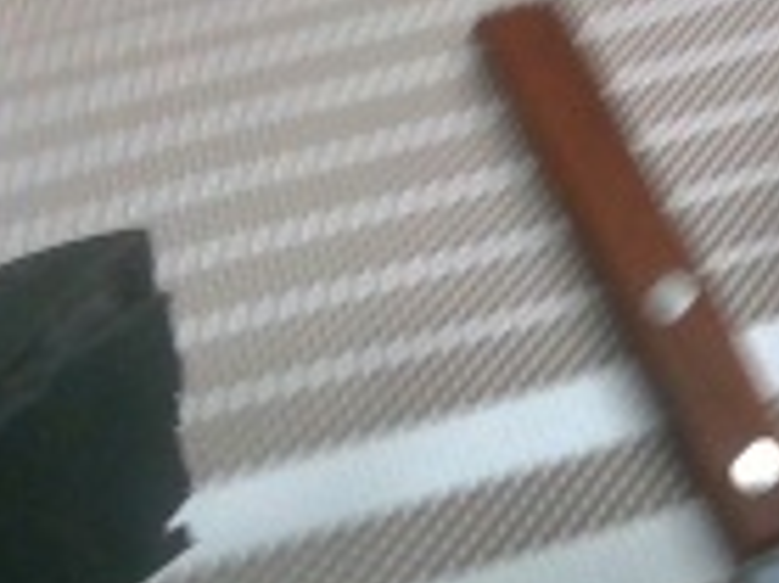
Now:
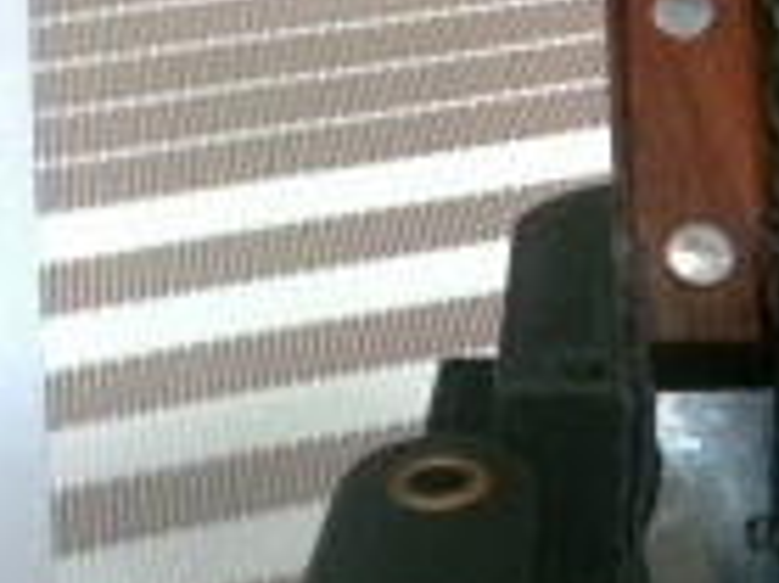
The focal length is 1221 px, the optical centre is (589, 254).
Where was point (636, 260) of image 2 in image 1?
on the gripper
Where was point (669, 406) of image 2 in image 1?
out of view
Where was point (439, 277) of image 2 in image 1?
out of view
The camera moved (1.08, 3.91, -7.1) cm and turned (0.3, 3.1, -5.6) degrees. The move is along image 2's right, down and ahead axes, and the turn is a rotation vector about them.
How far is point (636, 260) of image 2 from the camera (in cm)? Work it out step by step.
Same point in image 1: it moves with the camera, so can't triangulate
Depth ≈ 9.6 cm
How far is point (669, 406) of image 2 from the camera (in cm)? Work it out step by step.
Same point in image 1: out of view, so can't triangulate
Depth ≈ 9.2 cm
